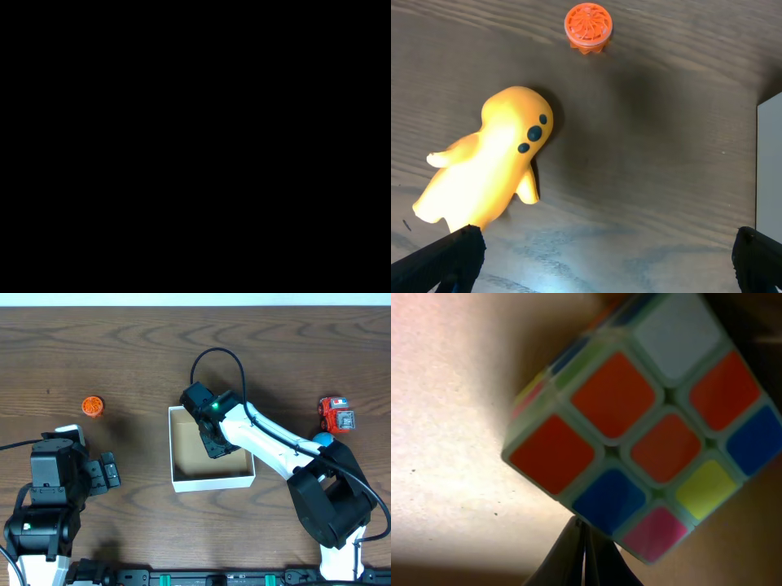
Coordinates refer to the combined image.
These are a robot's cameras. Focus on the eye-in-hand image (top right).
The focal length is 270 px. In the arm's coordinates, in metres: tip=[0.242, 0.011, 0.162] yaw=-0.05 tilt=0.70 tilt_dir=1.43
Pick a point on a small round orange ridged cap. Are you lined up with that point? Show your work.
Small round orange ridged cap: at (589, 26)
Spot straight below the gripper: (590, 221)
Gap right in the image ≈ -0.006 m
Gap up in the image ≈ 0.202 m
Image right, in the arm's axes = (cos(yaw), sin(yaw)) = (cos(-0.05), sin(-0.05)) = (0.999, -0.050)
Image up, in the arm's axes = (-sin(yaw), cos(yaw)) = (0.050, 0.999)
Move = gap right × image right + gap up × image up = -0.006 × (0.999, -0.050) + 0.202 × (0.050, 0.999) = (0.004, 0.202) m
Goal = tip + move = (0.242, 0.011) + (0.004, 0.202) = (0.246, 0.213) m
Distance to move = √(0.004² + 0.202²) = 0.202 m
Lined up (within 0.02 m)? 0.202 ≥ 0.02, so no
